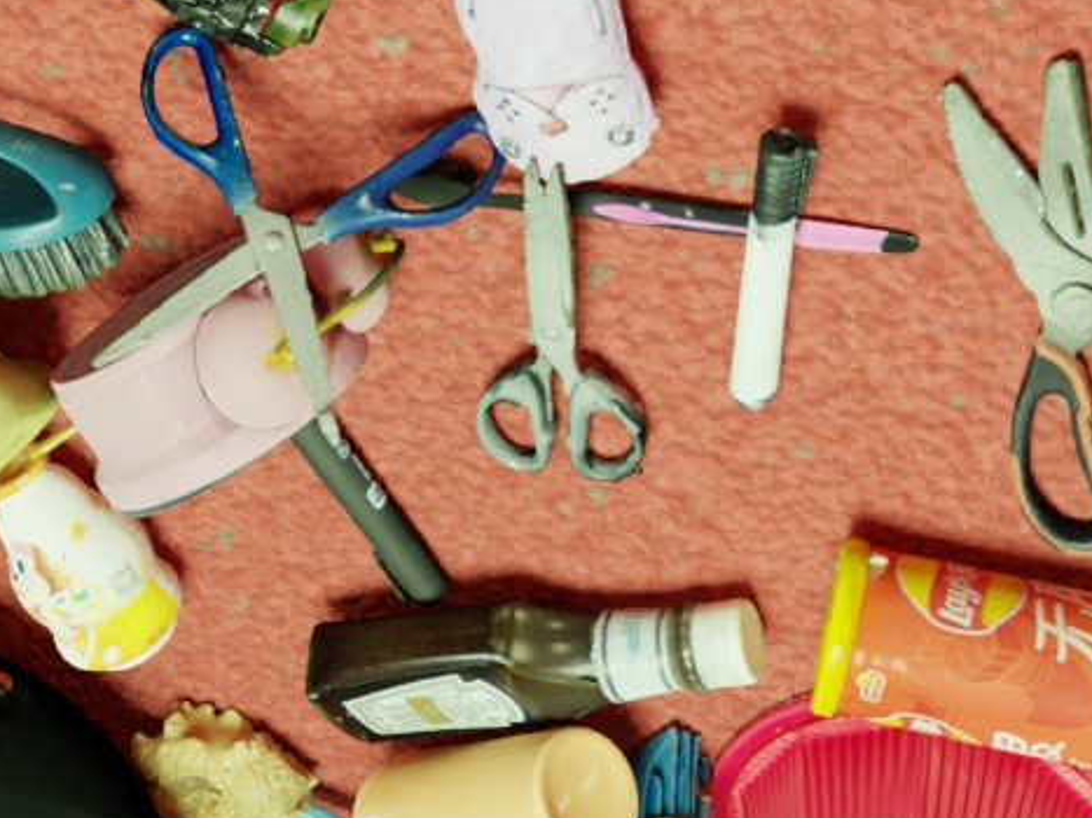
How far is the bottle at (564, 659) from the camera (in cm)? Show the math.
Opposite edges: (306, 682), (764, 648)
True size across the line of sight: about 19.7 cm
Size in the image = sqrt((764 - 306)^2 + (682 - 648)^2) = 459 px
Focal length: about 2150 px
Distance = focal length * true size / size in the image = 2150 * 19.7 / 459 = 92.3 cm
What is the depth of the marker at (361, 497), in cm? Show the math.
Opposite edges: (310, 421), (436, 603)
True size across the line of sight: about 9.3 cm
Size in the image = sqrt((436 - 310)^2 + (603 - 421)^2) = 221 px
Distance = focal length * true size / size in the image = 2150 * 9.3 / 221 = 90.5 cm
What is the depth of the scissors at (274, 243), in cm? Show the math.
Opposite edges: (140, 91), (503, 165)
True size across the line of sight: about 12.9 cm
Size in the image = sqrt((503 - 140)^2 + (165 - 91)^2) = 370 px
Distance = focal length * true size / size in the image = 2150 * 12.9 / 370 = 75.0 cm
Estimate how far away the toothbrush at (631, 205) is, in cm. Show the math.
Opposite edges: (412, 179), (915, 239)
True size across the line of sight: about 18.1 cm
Size in the image = sqrt((915 - 412)^2 + (239 - 179)^2) = 507 px
Distance = focal length * true size / size in the image = 2150 * 18.1 / 507 = 76.8 cm
